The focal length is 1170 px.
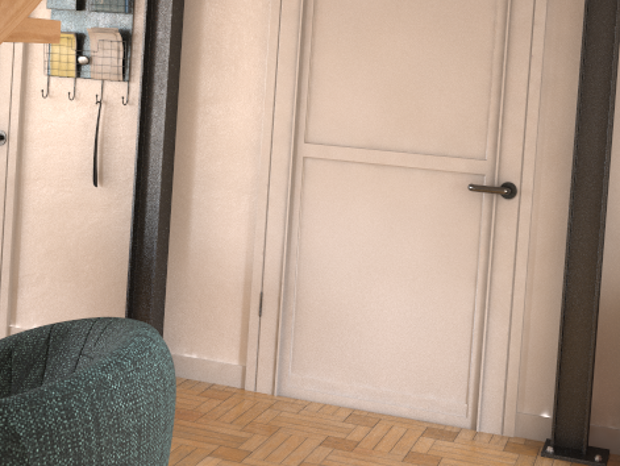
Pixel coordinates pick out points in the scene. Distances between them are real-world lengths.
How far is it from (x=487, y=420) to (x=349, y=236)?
956mm

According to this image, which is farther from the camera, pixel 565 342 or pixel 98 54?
pixel 98 54

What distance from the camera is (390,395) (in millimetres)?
5173

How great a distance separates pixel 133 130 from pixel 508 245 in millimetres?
1798

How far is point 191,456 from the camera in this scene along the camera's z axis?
448 cm

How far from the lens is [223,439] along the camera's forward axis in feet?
15.4

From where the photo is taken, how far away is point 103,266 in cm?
555

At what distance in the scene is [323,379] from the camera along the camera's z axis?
207 inches

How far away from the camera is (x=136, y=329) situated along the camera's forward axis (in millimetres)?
2400

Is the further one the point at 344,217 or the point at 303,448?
the point at 344,217

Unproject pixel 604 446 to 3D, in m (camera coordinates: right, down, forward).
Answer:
(1.19, 0.85, 4.92)

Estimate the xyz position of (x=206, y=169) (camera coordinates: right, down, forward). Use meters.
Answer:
(-0.48, -0.29, 5.32)

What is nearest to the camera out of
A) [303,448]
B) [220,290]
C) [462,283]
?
[303,448]

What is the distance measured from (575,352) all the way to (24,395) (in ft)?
10.5

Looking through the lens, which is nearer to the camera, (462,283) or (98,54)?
(462,283)

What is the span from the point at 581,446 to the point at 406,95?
5.22ft

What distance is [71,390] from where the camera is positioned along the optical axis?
2068mm

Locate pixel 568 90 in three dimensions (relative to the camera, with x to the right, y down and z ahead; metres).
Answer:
(1.05, -0.59, 4.78)

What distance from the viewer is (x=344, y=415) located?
202 inches

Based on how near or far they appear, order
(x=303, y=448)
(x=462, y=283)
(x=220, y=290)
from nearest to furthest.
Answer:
(x=303, y=448)
(x=462, y=283)
(x=220, y=290)

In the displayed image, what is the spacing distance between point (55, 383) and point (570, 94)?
3.21 m

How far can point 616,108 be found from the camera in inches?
187

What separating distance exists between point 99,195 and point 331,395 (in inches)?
56.1
